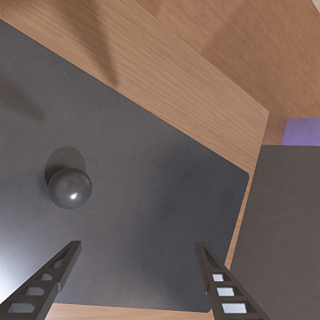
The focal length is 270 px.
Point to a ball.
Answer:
(70, 188)

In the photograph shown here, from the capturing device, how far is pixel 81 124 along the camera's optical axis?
276 millimetres

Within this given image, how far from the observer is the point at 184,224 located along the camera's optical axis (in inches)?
14.61

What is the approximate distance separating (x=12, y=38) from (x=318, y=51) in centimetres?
277.9

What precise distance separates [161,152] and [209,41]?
1.439 m

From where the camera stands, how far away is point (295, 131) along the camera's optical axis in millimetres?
2057

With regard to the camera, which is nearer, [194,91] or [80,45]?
[80,45]

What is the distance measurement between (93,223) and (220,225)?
8.32 inches

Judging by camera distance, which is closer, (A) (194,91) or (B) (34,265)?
(B) (34,265)

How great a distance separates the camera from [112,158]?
299mm

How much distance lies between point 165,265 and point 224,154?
0.601ft

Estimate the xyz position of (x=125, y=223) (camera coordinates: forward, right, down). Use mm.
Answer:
(315, -40, 75)

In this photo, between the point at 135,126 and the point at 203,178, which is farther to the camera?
the point at 203,178

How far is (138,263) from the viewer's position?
0.329 m

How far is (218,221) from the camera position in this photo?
413 millimetres

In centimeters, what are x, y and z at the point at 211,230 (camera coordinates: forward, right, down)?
(40.4, 7.7, 10.6)

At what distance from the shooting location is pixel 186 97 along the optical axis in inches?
14.11

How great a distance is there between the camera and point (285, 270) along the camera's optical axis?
568mm
